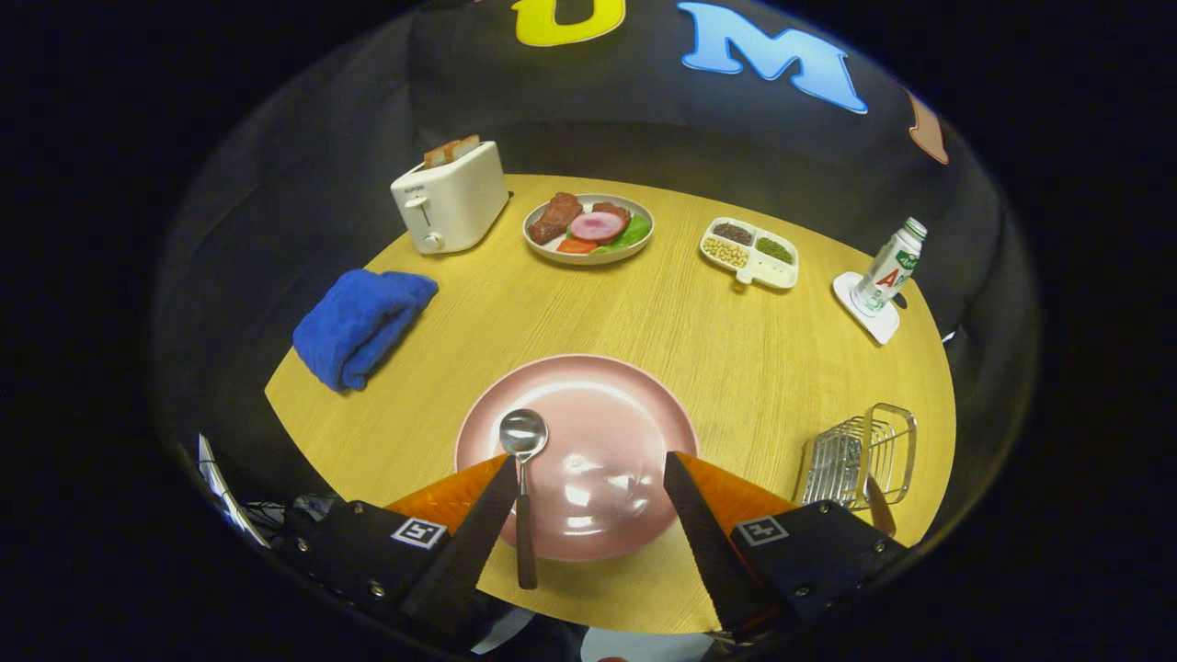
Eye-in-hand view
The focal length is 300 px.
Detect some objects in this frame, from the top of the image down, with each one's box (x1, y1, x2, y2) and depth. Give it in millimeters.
1. bread slice: [422, 134, 480, 169], 329 mm
2. white toaster: [391, 142, 509, 254], 352 mm
3. brown meat piece: [528, 192, 583, 245], 454 mm
4. white food plate: [521, 194, 656, 266], 378 mm
5. green lettuce leaf: [591, 214, 652, 254], 436 mm
6. white divided tray: [700, 217, 799, 289], 384 mm
7. blue towel: [293, 269, 438, 393], 258 mm
8. pink plate: [454, 355, 698, 561], 219 mm
9. metal spoon: [499, 409, 548, 589], 238 mm

